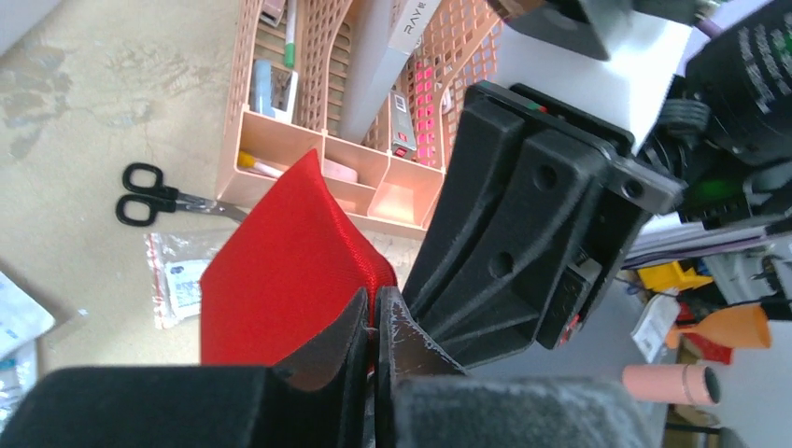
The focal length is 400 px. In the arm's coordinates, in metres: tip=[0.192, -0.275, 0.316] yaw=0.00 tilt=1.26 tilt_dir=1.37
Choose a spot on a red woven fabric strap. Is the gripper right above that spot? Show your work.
Red woven fabric strap: at (292, 265)
Where the gripper would land: (219, 348)
Offset right in the image: about -0.016 m (measured in the arm's xy plane; from this camera angle, the point appears right of the landing spot)
Offset up in the image: about 0.023 m
Image right, in the arm's axes = (cos(yaw), sin(yaw)) = (cos(0.00), sin(0.00)) = (1.000, 0.000)
Image up, in the arm's axes = (-sin(yaw), cos(yaw)) = (0.000, 1.000)
Move = offset right * image right + offset up * image up = -0.016 * (1.000, 0.000) + 0.023 * (0.000, 1.000) = (-0.016, 0.023) m
Goal = tip + move = (0.192, -0.275) + (-0.016, 0.023) = (0.176, -0.252) m
Length of the move = sqrt((-0.016)^2 + 0.023^2) = 0.028 m
Lined up (within 0.02 m)? 0.028 >= 0.02, so no
